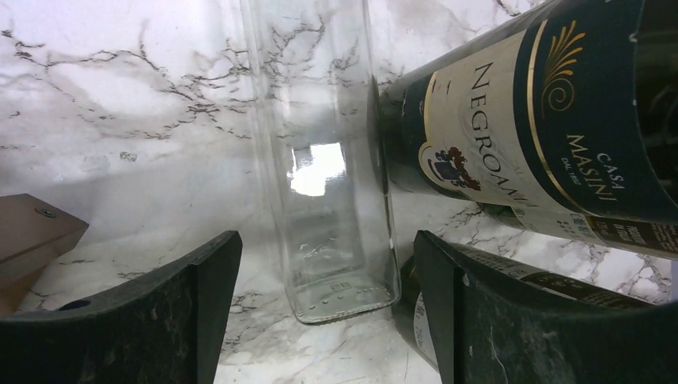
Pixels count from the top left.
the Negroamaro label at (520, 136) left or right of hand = right
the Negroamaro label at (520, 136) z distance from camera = 10.2 centimetres
